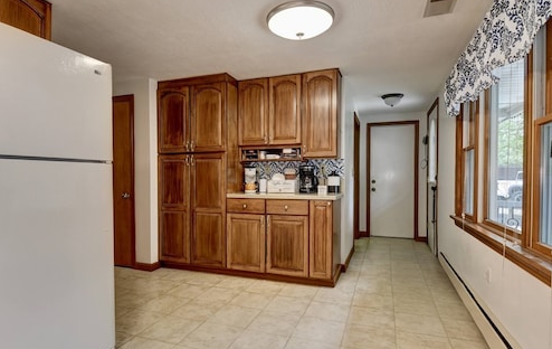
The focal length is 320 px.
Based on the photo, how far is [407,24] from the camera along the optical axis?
2.45m

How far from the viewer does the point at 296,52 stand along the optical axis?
9.76ft

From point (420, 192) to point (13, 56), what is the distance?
5687 millimetres

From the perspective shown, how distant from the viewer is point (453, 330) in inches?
92.0

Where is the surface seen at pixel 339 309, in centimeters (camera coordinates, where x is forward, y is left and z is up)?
(269, -53, -114)

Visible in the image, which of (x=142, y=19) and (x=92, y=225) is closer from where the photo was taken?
(x=92, y=225)

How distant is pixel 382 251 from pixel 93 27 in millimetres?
4411

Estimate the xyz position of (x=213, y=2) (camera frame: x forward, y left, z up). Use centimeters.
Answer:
(211, 40, 109)

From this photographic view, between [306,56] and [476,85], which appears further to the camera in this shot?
[306,56]

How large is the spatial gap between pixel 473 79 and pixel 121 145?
3.61m

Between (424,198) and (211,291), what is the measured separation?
4.12 metres

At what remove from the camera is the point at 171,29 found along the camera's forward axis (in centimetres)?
248

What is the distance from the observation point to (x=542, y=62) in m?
1.75

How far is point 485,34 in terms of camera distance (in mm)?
2117

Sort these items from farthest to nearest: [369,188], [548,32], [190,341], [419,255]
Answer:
1. [369,188]
2. [419,255]
3. [190,341]
4. [548,32]

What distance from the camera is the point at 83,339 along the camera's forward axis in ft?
5.43

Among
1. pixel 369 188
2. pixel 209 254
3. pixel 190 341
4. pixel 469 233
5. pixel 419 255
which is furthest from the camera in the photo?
pixel 369 188

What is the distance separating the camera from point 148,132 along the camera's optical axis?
3782 mm

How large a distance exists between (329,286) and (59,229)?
2.48m

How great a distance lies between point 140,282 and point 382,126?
469 centimetres

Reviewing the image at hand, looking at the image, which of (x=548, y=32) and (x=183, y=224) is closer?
(x=548, y=32)

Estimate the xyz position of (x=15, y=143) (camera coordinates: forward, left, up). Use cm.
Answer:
(138, 115, 13)

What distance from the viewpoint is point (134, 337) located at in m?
2.14
